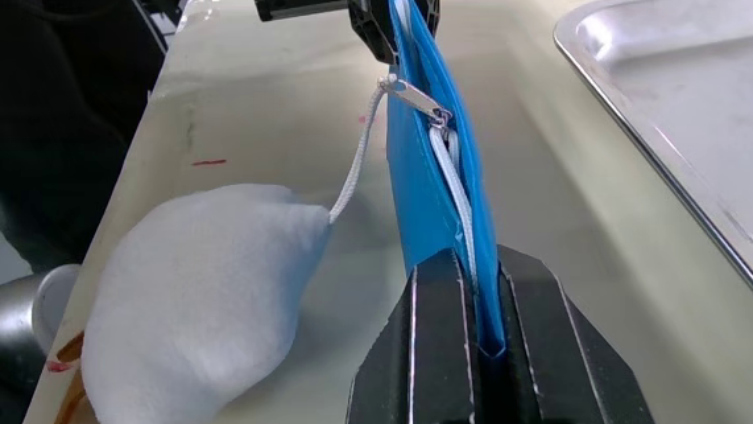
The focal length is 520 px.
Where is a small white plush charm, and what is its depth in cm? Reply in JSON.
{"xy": [194, 315], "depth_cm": 13.2}
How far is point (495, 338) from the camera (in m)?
0.072
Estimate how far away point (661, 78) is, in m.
0.270
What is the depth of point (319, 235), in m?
0.160
